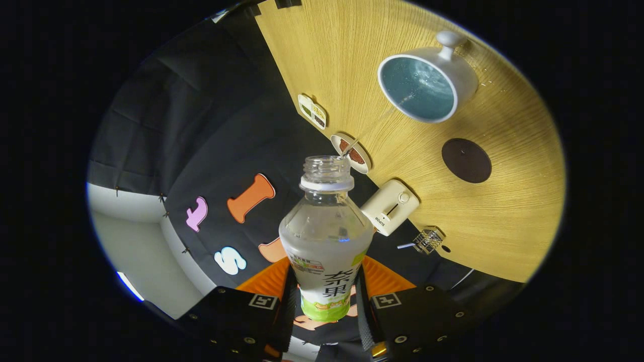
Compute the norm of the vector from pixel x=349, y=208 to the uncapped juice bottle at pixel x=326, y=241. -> 2.7 cm
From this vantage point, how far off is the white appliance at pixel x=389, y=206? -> 46.0 cm
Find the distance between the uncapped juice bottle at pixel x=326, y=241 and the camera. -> 8.6 cm
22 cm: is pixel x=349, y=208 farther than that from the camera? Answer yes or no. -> No
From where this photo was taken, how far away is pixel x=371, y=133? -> 44.6 cm
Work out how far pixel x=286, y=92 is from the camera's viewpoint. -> 89.0 cm
